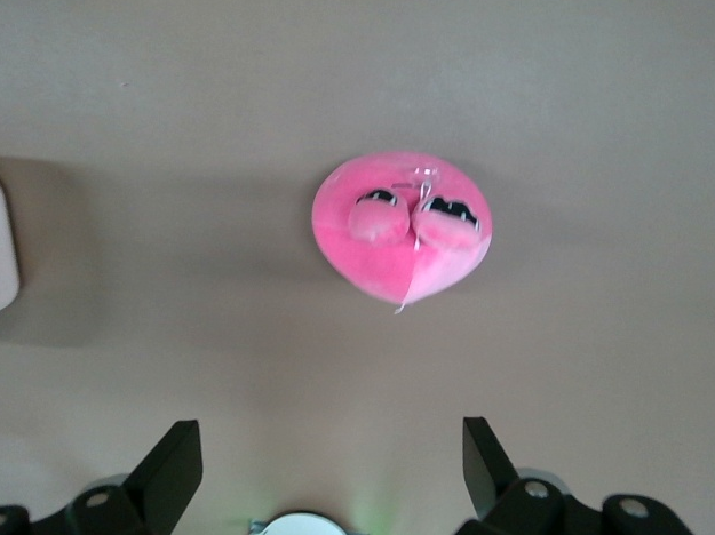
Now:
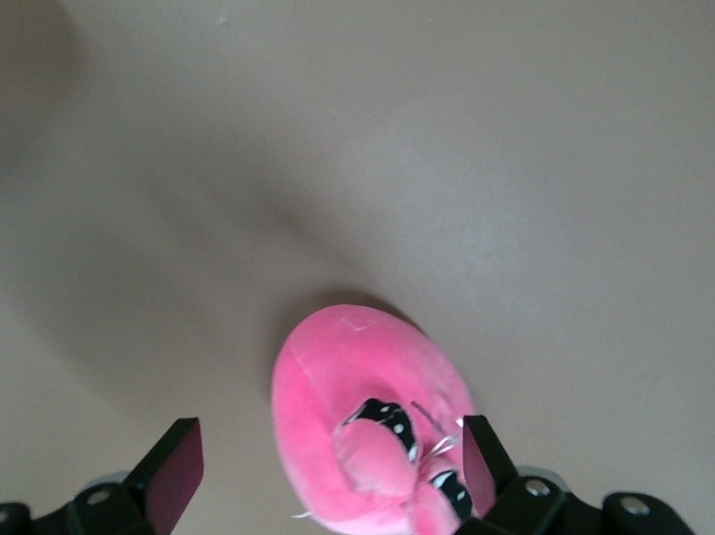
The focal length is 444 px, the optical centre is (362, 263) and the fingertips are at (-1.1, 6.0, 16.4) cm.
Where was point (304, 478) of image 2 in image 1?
[375, 281]
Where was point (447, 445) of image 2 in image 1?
[427, 188]
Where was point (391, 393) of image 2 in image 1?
[373, 186]
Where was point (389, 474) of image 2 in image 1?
[380, 217]
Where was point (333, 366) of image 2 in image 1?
[333, 206]
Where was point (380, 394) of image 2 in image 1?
[366, 192]
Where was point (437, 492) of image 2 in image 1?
[428, 211]
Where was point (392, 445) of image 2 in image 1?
[375, 204]
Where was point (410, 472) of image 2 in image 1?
[396, 211]
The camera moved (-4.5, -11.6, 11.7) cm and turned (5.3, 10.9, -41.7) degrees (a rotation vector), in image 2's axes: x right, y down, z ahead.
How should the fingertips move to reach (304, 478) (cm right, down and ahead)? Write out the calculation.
Same point in image 1: (375, 281)
Lens distortion: small
With the camera's turn undone = (375, 281) rotated by (-5.3, -10.9, 41.7) degrees = (267, 294)
Disparity in y = 294 − 478 = -184 px
Pixels from centre = 294 − 263 = 31 px
Depth = (focal length × move down − pixels from centre × move ahead) / disparity = (444 × (-11.6) − 31 × 11.7) / (-184) = (-5150.4 − 362.7) / (-184) = -5513.1 / (-184) = 30.0 cm
Right of the camera = (x − centre x) × depth / focal length = (304 − 362) × 30.0 / 444 = -3.9 cm
Down from the camera = (y − centre y) × depth / focal length = (478 − 263) × 30.0 / 444 = 14.5 cm
From the fingertips = (right, down, depth) − fingertips = (-3.9, 14.5, 30.0) − (-1.1, 6.0, 16.4) = (-2.8, 8.5, 13.6) cm
Is that point where the fingertips would close? no
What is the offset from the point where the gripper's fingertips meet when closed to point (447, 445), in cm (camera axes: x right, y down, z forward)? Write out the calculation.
Same point in image 1: (427, 188)
Lens distortion: small
With the camera's turn undone = (427, 188) rotated by (-5.3, -10.9, 41.7) degrees = (367, 259)
Disparity in y = 259 − 445 = -186 px
Pixels from centre = 259 − 263 = -4 px
Depth = (focal length × move down − pixels from centre × move ahead) / disparity = (444 × (-11.6) − (-4) × 11.7) / (-186) = (-5150.4 − (-46.8)) / (-186) = -5103.6 / (-186) = 27.4 cm
Right of the camera = (x − centre x) × depth / focal length = (447 − 362) × 27.4 / 444 = 5.2 cm
Down from the camera = (y − centre y) × depth / focal length = (445 − 263) × 27.4 / 444 = 11.2 cm
From the fingertips = (right, down, depth) − fingertips = (5.2, 11.2, 27.4) − (-1.1, 6.0, 16.4) = (6.3, 5.2, 11.0) cm
Is that point where the fingertips would close? no
